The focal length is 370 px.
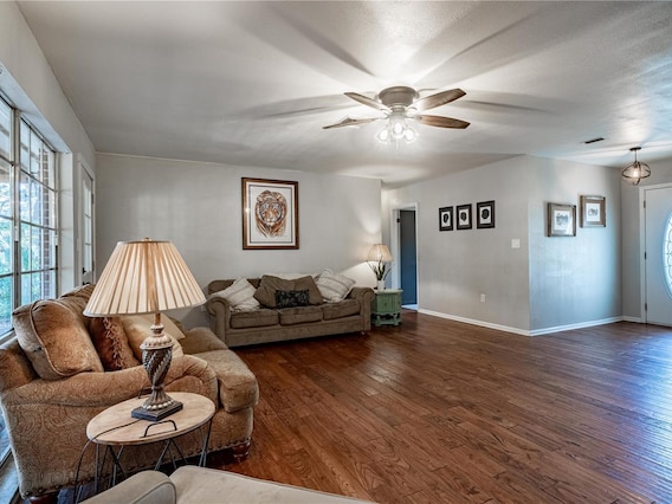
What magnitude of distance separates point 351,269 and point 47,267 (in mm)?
4189

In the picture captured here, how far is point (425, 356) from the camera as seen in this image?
4.04 meters

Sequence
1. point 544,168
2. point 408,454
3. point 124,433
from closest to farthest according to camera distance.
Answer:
point 124,433 < point 408,454 < point 544,168

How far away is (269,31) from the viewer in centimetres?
206

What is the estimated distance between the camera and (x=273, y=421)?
8.36 ft

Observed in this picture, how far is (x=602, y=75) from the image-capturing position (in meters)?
2.60

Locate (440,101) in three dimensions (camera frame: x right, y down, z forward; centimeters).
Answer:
(72, -104, 253)

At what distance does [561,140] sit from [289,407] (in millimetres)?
4103

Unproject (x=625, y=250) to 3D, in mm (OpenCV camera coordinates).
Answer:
(4597, -26, 5818)

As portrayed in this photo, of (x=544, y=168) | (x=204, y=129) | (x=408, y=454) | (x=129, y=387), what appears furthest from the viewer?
(x=544, y=168)

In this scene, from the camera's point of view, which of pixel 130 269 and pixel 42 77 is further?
pixel 42 77

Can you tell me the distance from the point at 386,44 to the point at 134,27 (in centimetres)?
141

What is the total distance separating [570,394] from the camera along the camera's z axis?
293 cm

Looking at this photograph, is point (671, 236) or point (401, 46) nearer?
point (401, 46)

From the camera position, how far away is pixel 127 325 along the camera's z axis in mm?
2199

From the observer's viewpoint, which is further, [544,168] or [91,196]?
[544,168]

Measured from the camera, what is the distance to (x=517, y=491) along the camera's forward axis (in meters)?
1.78

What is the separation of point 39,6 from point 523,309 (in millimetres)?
5437

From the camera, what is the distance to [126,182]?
4744 mm

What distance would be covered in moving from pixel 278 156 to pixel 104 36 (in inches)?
109

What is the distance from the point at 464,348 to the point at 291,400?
2343 mm

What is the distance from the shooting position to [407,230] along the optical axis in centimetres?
781

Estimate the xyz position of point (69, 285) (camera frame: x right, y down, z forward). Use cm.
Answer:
(-214, 27, 297)
